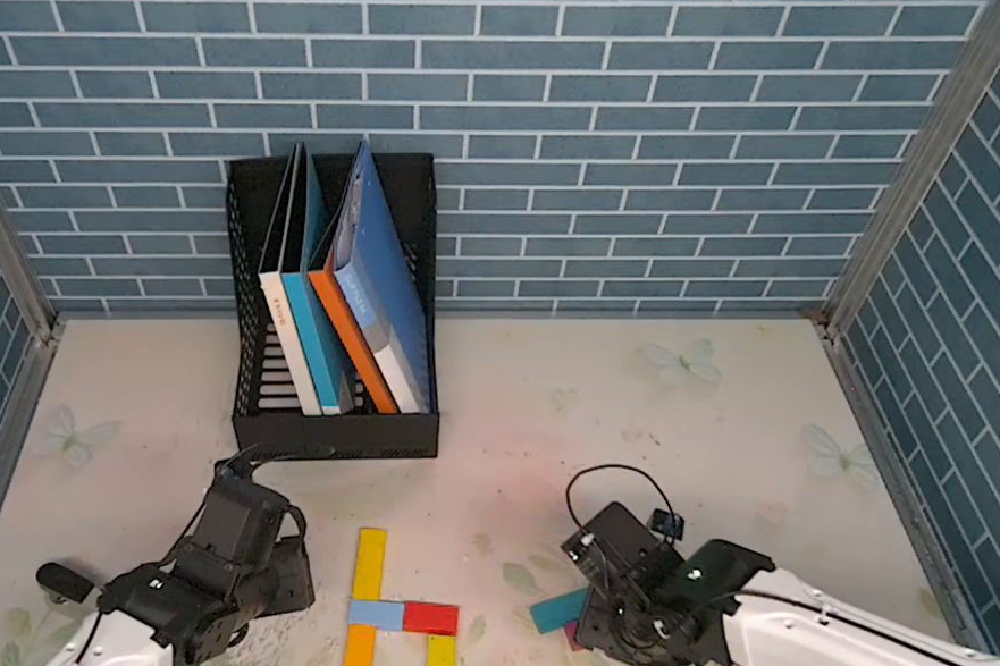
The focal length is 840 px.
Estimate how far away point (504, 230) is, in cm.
115.2
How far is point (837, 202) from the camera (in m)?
1.130
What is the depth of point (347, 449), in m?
1.059
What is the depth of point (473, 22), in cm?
92.9
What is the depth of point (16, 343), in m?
1.219
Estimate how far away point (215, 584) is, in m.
0.638
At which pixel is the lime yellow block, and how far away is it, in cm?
(443, 651), 90.7 cm
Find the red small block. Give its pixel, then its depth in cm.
(421, 617), 93.7 cm
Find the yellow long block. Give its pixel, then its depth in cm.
(367, 583), 95.9 cm
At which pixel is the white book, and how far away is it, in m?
(277, 293), 0.858 m
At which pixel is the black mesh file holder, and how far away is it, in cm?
(268, 423), 102.7 cm
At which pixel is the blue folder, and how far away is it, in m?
(376, 266), 1.038 m
